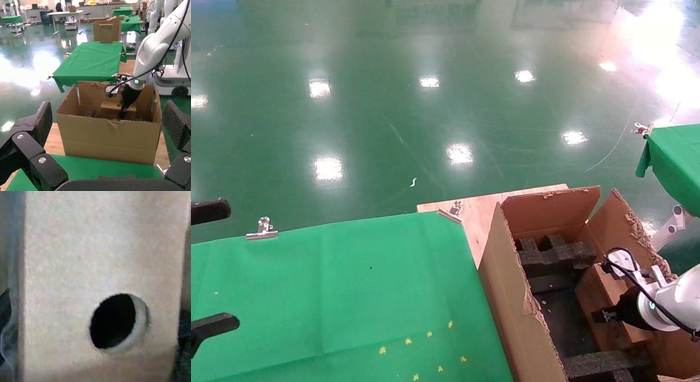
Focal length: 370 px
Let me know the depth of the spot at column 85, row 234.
0.107m
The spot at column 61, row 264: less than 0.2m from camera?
yes
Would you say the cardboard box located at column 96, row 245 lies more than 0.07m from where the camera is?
yes
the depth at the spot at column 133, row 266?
0.113m
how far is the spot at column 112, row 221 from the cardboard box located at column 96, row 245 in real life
0.008m
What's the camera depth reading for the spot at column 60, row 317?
0.109m
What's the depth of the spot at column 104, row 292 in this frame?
0.111m
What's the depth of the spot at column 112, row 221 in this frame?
0.109m
